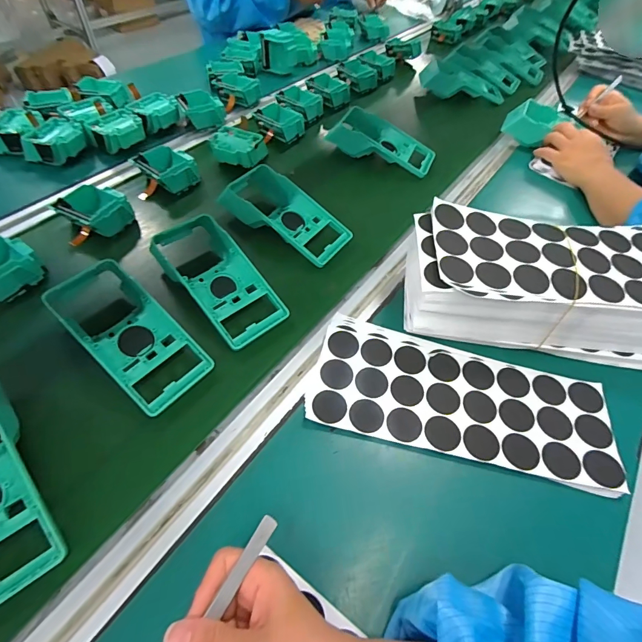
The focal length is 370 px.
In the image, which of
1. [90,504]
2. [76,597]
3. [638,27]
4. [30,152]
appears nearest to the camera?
[76,597]

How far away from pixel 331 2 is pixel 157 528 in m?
1.531

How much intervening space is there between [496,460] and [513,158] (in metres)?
0.598

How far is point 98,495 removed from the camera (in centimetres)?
31.9

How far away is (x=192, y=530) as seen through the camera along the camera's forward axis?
0.305 m

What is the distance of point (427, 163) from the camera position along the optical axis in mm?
655

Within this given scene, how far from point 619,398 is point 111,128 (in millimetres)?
787

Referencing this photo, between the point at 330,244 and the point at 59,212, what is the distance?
14.19 inches

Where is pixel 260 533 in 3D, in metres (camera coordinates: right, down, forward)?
(-0.041, 0.145, 0.255)

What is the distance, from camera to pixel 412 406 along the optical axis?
1.241 feet

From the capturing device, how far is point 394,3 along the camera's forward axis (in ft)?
3.851

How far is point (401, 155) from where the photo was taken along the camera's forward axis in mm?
653

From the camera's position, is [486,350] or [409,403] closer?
[409,403]

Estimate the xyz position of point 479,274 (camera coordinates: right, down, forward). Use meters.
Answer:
(0.155, -0.045, 0.364)

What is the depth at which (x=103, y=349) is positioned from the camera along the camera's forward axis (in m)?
0.378

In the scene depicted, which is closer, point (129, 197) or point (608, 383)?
point (608, 383)

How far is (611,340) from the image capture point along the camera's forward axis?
1.323 feet

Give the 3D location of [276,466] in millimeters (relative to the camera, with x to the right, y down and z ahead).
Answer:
(-40, 131, 337)

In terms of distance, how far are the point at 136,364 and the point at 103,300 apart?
0.390 feet

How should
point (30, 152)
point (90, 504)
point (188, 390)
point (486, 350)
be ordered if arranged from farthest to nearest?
point (30, 152), point (486, 350), point (188, 390), point (90, 504)

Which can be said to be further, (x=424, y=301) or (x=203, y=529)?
(x=424, y=301)

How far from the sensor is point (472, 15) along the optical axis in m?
1.125

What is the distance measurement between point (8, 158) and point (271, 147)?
42.3 cm
